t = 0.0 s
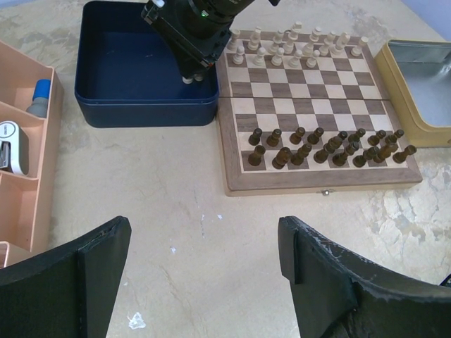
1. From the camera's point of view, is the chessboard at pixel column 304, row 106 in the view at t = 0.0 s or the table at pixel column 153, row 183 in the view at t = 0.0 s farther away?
That's the chessboard.
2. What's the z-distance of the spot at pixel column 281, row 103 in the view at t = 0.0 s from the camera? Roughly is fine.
The camera is 18 inches from the spot at pixel column 281, row 103 in the view at t = 0.0 s.
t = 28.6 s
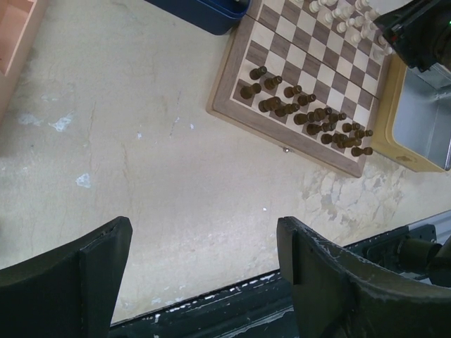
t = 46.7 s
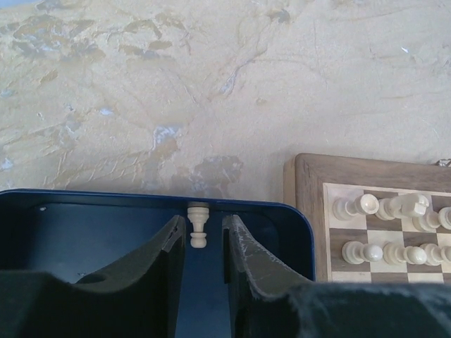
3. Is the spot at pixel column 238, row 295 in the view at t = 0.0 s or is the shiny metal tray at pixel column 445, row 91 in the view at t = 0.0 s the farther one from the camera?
The shiny metal tray at pixel column 445, row 91 in the view at t = 0.0 s is further.
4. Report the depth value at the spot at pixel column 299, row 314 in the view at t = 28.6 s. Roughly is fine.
Looks like 5 inches.
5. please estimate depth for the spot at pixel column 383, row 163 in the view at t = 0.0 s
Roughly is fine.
That's 17 inches.
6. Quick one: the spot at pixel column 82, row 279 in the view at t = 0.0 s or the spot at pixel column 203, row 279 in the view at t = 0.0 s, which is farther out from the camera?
I think the spot at pixel column 203, row 279 in the view at t = 0.0 s.
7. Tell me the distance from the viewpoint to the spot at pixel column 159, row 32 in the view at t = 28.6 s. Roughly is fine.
Estimated at 15 inches.
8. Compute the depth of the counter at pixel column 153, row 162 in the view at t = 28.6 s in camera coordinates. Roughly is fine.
Around 15 inches.
